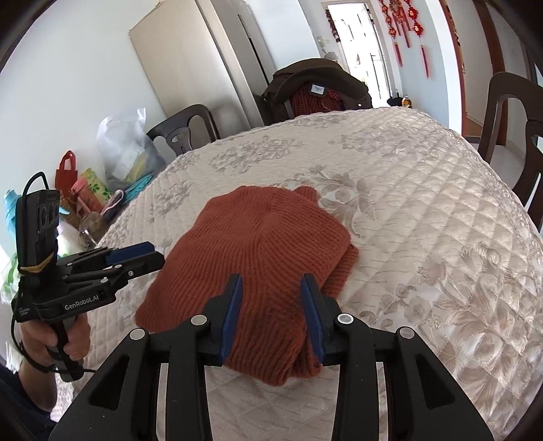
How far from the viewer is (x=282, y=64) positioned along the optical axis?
1.527 m

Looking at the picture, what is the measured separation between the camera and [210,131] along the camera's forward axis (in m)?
0.841

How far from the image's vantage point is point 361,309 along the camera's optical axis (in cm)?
14.6

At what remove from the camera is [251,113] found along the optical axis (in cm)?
108.0

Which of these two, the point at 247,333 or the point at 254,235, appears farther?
the point at 254,235

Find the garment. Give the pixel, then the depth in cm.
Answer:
(257,251), 17.6 cm

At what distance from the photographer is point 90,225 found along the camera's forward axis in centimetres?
50.0

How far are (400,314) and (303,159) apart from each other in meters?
0.308

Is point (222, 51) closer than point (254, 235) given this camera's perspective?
No

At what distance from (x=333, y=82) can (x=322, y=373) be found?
4.001 ft

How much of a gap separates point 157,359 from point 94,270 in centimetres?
15.1

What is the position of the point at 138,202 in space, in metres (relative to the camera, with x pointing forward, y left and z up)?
(0.535, 0.395, 0.079)

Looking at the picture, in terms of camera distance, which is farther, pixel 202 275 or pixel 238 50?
pixel 238 50

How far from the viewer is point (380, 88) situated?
2.481m

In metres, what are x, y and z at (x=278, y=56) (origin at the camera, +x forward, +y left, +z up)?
(1.493, -0.075, 1.630)

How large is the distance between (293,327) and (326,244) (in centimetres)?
7.6

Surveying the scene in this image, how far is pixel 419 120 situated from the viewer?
1.184 ft

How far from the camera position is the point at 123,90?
0.807 meters
